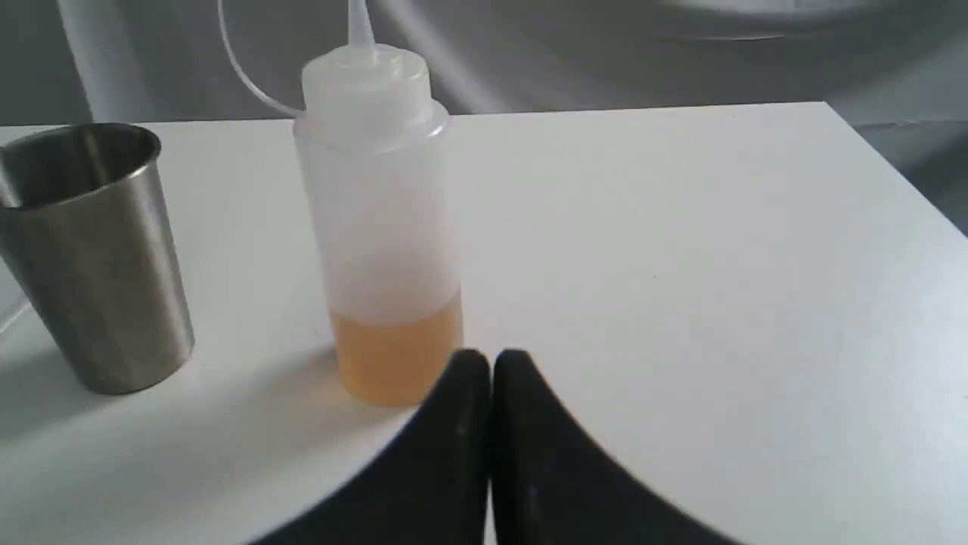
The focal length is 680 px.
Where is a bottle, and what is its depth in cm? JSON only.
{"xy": [381, 228], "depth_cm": 29.1}
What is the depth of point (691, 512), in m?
0.31
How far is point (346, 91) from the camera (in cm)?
26.4
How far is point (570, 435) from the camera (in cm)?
8.6
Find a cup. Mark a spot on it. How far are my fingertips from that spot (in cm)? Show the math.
Where the fingertips would meet: pixel (498, 406), depth ≈ 12.1 cm
Cup: pixel (94, 256), depth ≈ 31.0 cm
Ahead = object depth − fingertip depth = 31.0 − 12.1 = 18.9 cm
Right of the fingertips ≈ -18.1 cm
Down from the fingertips ≈ -2.7 cm
Straight-line distance = √(ahead² + right² + down²) = √(18.9² + (-18.1)² + (-2.7)²) = 26.3 cm
